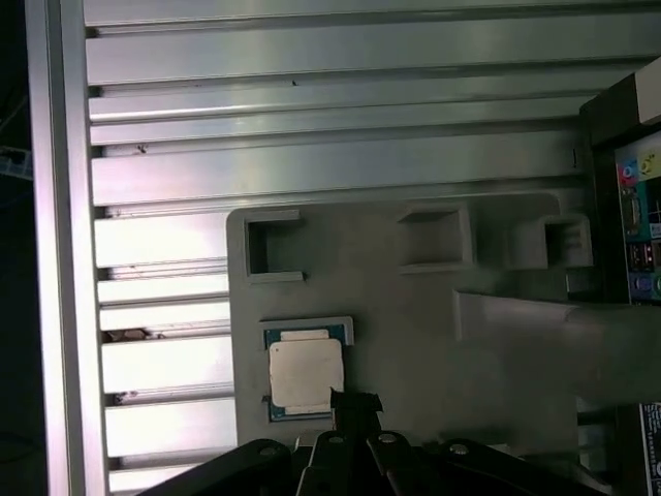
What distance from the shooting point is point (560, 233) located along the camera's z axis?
0.24 metres

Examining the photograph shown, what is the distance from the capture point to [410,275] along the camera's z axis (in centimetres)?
25.9

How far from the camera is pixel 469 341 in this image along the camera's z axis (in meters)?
0.26

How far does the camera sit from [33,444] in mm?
1025

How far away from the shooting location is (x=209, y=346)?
10.20 inches

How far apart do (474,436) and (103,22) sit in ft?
1.18

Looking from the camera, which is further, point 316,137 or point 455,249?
point 316,137

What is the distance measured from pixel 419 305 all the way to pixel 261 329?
99 mm

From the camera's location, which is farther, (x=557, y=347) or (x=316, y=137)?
(x=316, y=137)

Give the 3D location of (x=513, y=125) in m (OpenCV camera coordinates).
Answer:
(0.125, -0.087, 0.275)

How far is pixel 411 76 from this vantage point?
0.28 metres

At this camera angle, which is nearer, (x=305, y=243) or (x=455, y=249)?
(x=455, y=249)

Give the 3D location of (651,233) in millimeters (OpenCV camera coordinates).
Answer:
(187, -12, 235)

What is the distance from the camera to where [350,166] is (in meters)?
0.27

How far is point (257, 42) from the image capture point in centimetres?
27.0

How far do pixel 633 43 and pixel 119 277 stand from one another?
37.9 centimetres

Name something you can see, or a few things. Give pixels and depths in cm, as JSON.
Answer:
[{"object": "cpu", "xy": [306, 372], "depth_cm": 24.1}]

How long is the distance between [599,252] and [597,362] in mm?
167
